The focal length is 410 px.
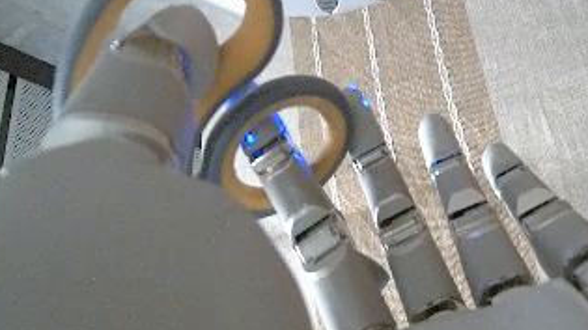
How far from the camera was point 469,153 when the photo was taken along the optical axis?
0.539 m

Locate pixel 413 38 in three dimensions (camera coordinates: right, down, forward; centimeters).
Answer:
(19.2, -18.3, 65.0)

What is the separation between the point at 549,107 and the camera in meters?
0.484

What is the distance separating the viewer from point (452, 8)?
0.617 metres

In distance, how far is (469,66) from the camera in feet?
1.881

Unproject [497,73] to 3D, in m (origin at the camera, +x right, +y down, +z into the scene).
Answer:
(0.283, -0.118, 0.543)

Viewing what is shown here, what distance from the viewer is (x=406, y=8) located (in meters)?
0.674

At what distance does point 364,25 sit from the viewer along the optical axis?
0.724m

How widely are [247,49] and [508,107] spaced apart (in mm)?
497

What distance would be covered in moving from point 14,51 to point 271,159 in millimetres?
1543

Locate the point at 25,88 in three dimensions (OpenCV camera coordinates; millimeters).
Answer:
(-744, -191, 1427)

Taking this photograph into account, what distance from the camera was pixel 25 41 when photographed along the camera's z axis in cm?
143.2

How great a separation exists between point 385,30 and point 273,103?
2.010 feet

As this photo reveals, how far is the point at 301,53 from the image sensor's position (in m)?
0.803

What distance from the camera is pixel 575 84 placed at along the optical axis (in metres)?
0.470
